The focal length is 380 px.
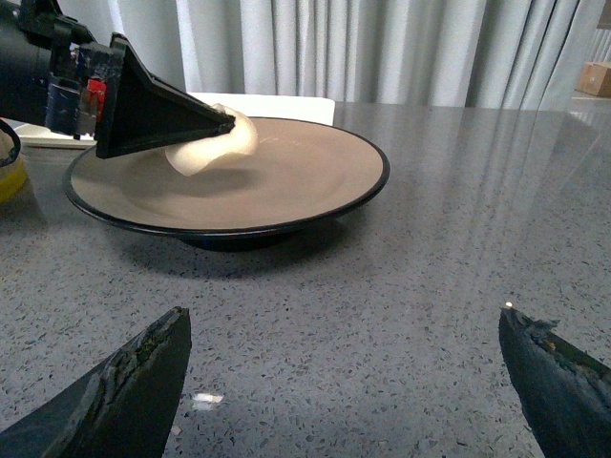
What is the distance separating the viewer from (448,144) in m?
0.490

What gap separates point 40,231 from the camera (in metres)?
0.282

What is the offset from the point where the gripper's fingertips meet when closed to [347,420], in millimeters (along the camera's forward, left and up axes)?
(55, -9, -54)

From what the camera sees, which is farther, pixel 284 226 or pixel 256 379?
pixel 284 226

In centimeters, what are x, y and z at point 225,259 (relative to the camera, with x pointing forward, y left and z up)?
(25.3, 5.3, -1.7)

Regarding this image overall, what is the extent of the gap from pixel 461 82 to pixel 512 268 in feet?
1.706

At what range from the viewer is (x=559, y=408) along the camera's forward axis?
7.8 centimetres

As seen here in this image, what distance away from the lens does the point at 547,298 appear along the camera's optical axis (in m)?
0.225

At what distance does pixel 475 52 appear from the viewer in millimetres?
648

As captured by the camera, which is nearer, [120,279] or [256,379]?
[256,379]

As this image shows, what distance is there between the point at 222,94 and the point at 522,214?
54.7cm

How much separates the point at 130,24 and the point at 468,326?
2.356 feet

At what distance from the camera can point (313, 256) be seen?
0.259 m

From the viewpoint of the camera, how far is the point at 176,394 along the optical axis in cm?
9.1

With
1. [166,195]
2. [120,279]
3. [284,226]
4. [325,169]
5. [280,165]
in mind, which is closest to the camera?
[284,226]

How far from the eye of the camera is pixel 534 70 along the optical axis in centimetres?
63.8

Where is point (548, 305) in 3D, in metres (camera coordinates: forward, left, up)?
(0.219, -0.141, -0.042)

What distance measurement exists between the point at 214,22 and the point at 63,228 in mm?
517

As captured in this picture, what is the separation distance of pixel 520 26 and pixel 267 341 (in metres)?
0.668

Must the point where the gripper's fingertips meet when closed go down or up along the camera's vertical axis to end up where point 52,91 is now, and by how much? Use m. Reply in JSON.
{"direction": "up", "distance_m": 0.093}

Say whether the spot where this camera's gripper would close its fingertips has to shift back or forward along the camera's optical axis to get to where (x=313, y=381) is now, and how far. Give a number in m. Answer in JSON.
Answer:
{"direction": "forward", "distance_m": 0.071}

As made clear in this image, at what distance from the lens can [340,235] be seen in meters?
0.283

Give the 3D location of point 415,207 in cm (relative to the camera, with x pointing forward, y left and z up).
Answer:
(32.7, -9.4, 2.3)

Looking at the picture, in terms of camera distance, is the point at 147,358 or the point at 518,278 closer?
the point at 147,358

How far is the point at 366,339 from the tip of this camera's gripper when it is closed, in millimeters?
102

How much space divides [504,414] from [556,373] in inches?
3.82

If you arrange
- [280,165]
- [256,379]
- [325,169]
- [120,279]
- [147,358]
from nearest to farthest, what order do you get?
[147,358] < [256,379] < [120,279] < [325,169] < [280,165]
